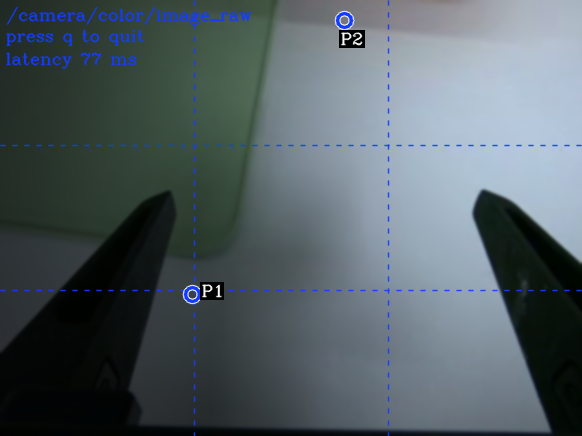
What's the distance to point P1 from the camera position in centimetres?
About 30.2 cm.

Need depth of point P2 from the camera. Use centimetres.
Maybe 36.0 cm.

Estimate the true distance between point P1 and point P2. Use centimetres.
Close to 27.7 cm.

